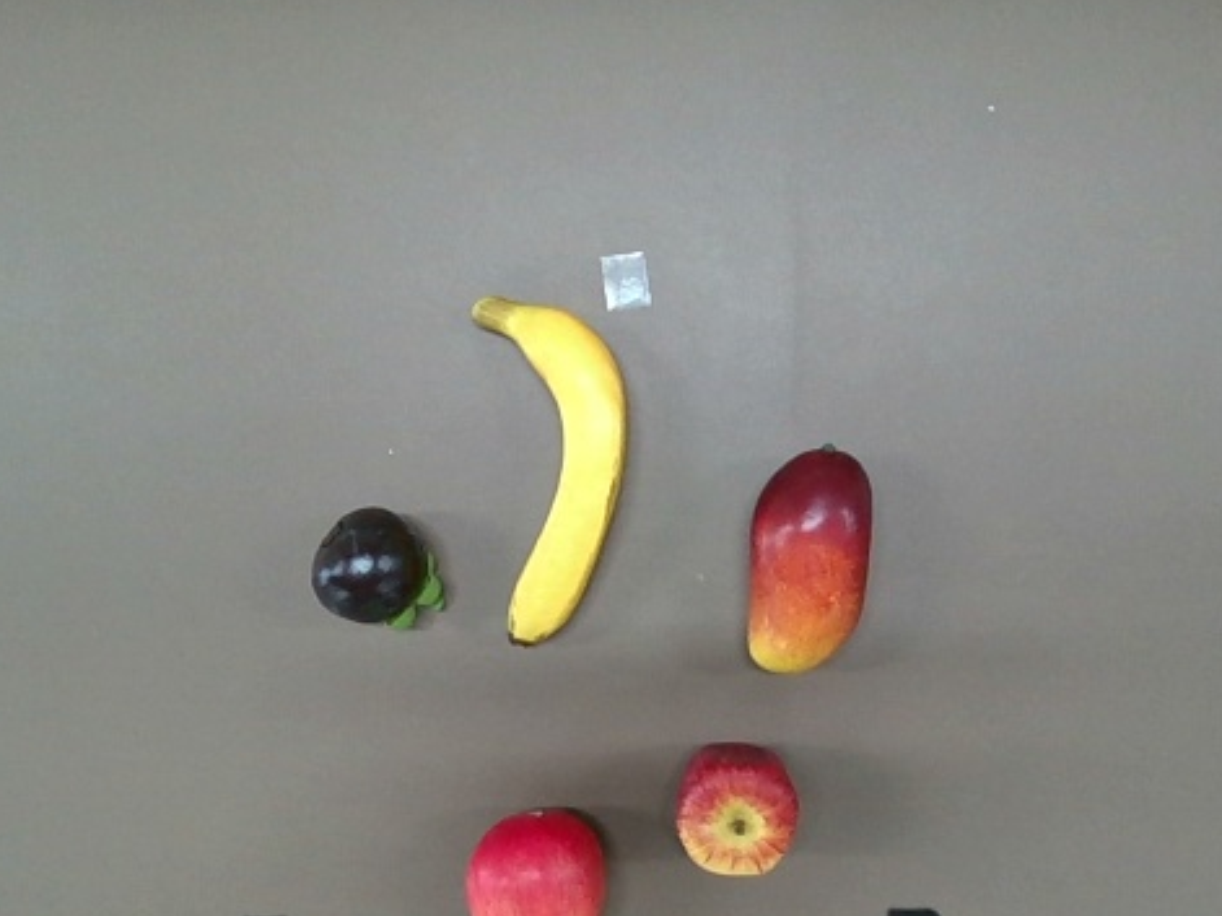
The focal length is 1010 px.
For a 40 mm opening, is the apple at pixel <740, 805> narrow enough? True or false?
false
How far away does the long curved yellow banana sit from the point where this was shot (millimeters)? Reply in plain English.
531 mm from the camera.
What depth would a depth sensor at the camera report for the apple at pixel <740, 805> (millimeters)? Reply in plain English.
Around 523 mm.
